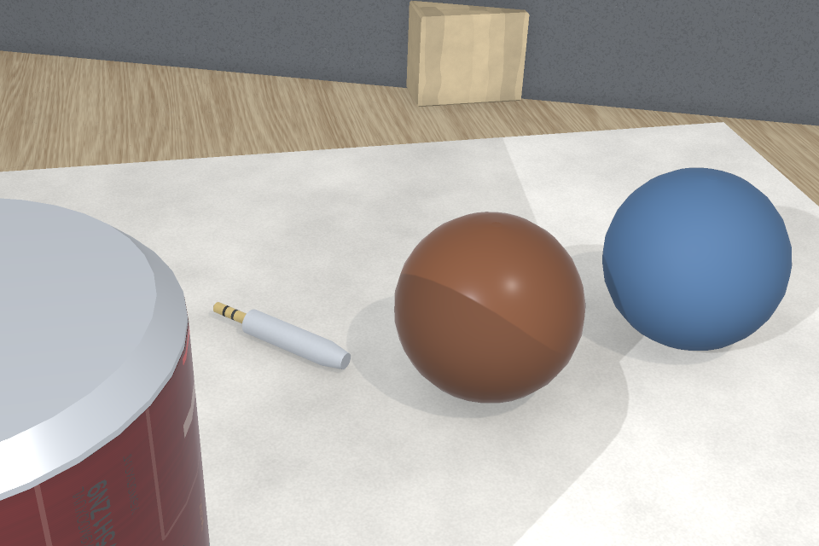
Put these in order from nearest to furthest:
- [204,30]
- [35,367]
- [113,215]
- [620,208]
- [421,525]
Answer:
1. [35,367]
2. [421,525]
3. [620,208]
4. [113,215]
5. [204,30]

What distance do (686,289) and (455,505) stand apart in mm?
90

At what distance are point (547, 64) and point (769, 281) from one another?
7.219 feet

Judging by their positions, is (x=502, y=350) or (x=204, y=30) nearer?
(x=502, y=350)

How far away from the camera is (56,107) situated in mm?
2361

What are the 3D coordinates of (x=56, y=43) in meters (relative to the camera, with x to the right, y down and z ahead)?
(-0.864, -0.563, 2.598)

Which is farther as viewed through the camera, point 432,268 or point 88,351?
point 432,268

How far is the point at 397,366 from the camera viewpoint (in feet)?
1.05

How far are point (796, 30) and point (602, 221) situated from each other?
212.4 cm

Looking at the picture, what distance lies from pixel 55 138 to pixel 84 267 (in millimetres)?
2201

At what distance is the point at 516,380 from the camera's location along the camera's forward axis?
28.1cm

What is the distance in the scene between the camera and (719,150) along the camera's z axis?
0.45 m

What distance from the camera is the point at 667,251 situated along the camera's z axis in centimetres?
30.0

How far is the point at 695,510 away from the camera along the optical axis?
0.27 meters

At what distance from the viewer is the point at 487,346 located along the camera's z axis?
274mm

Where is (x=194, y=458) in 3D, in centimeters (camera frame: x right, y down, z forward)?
(-3.2, 2.8, 16.0)

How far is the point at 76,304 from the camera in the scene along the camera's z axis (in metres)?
0.15

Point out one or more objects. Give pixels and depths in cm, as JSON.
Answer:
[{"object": "ball", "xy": [697, 258], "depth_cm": 29.6}]
